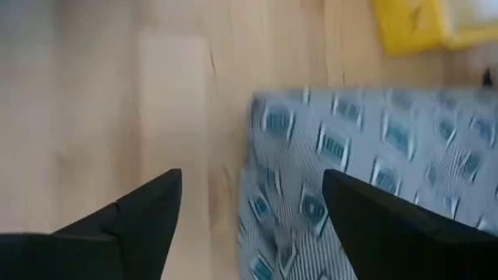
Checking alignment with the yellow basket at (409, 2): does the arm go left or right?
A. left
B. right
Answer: B
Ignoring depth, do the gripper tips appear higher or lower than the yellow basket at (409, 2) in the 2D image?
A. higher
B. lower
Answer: B
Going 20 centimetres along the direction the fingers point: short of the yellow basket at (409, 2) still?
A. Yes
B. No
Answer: B
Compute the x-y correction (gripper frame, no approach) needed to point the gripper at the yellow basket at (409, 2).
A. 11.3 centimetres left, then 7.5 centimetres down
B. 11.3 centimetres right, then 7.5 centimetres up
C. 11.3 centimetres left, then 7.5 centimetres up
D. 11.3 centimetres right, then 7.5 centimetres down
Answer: B
